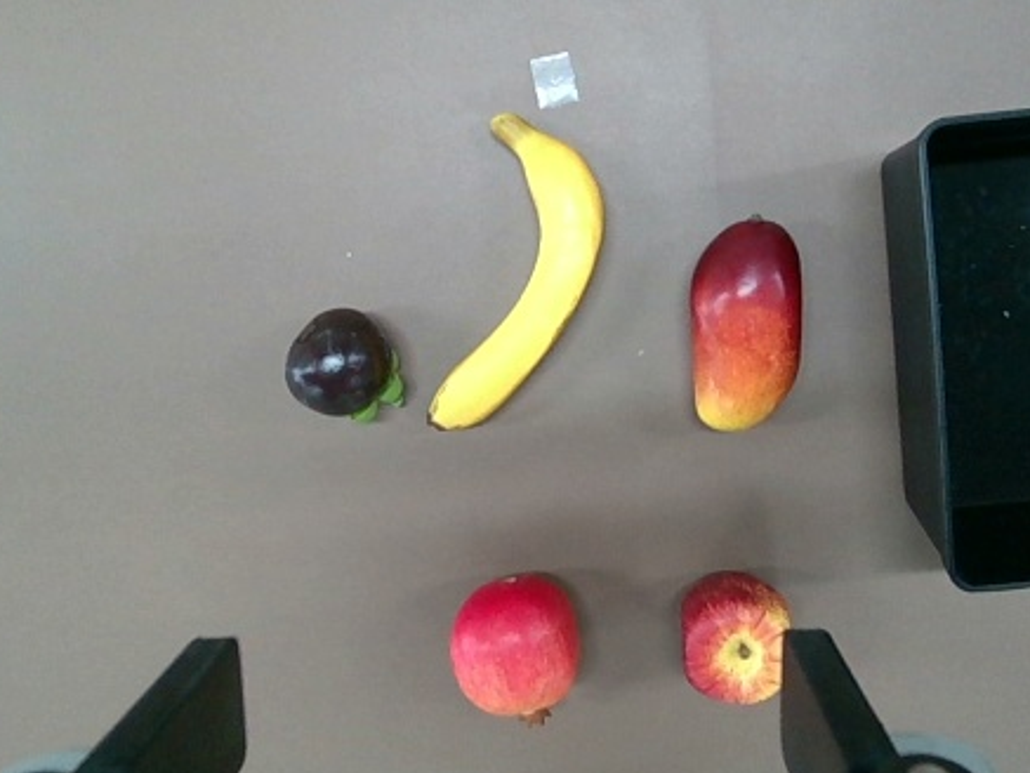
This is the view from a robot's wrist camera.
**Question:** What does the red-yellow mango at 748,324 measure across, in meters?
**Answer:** About 0.061 m

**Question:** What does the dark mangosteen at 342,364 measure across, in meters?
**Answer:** About 0.064 m

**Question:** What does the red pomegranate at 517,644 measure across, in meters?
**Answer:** About 0.074 m

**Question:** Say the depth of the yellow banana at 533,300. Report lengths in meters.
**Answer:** About 0.530 m

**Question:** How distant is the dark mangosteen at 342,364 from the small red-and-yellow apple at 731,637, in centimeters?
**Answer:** About 26.8 cm

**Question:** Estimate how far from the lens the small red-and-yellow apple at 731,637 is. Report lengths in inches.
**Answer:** About 20.2 in

